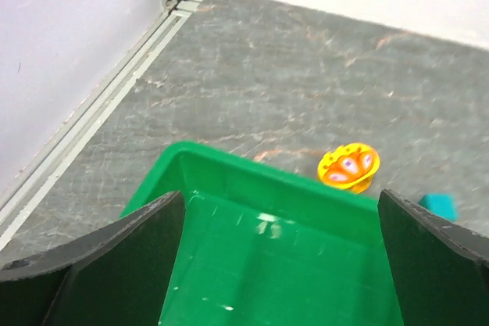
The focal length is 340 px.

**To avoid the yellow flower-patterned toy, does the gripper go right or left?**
Left

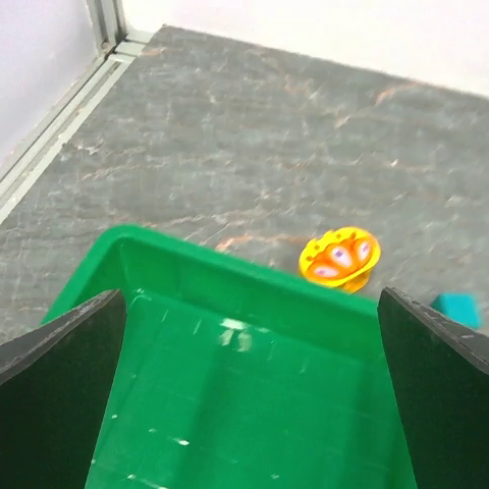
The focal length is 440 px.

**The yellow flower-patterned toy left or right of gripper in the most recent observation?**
Right

